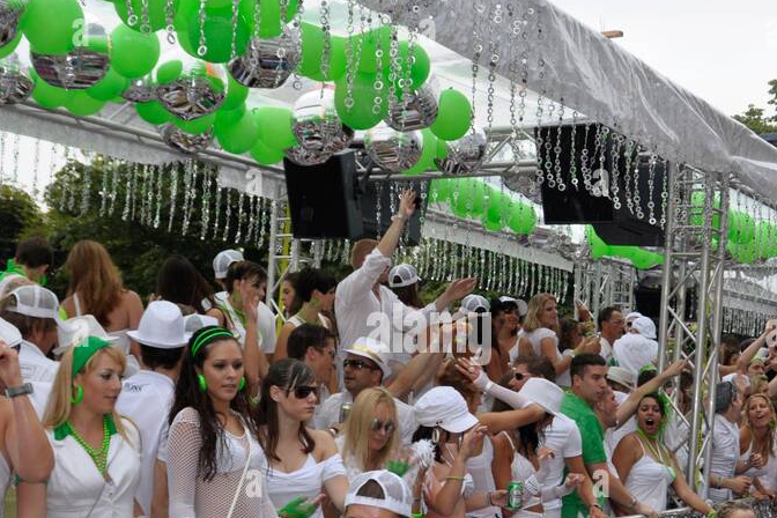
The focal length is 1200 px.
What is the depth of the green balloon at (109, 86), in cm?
738.1
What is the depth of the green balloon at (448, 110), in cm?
776.2
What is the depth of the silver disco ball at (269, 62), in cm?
560.2
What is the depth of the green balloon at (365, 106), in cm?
673.8
